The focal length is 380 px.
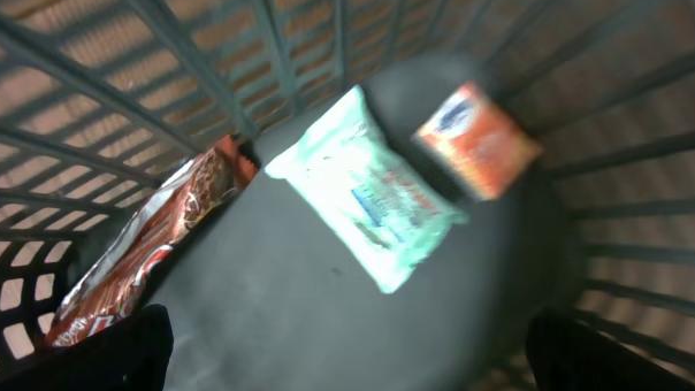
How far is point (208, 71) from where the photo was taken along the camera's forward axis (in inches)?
6.65

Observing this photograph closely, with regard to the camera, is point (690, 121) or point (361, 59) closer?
point (690, 121)

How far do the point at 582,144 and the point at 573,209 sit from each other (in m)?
0.062

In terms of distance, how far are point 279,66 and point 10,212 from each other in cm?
15.5

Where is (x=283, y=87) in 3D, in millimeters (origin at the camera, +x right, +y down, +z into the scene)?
(-38, -64, 221)

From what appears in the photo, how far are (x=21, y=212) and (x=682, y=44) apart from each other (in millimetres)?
325

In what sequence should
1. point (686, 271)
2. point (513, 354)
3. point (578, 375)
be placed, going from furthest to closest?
point (513, 354)
point (686, 271)
point (578, 375)

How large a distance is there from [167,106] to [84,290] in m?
0.150

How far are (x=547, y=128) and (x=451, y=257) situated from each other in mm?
114

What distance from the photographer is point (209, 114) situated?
0.673 ft

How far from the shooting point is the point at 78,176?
19.1 centimetres

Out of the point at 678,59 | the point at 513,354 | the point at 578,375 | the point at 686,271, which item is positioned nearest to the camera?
the point at 578,375

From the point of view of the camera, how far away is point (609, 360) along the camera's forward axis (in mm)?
67

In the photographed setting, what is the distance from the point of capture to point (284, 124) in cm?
27.4

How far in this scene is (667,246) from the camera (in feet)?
0.723

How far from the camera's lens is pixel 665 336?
0.212 m

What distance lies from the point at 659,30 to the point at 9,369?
376 mm

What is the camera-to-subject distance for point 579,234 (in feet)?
0.928

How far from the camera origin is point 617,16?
17.8 cm

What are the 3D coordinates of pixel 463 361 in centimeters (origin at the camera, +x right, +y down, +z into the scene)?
(8.6, 12.5, 27.9)

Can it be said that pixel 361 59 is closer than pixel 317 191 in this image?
Yes

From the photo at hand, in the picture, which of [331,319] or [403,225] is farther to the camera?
[331,319]

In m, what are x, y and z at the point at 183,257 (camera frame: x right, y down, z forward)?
(-0.121, 0.045, 0.275)
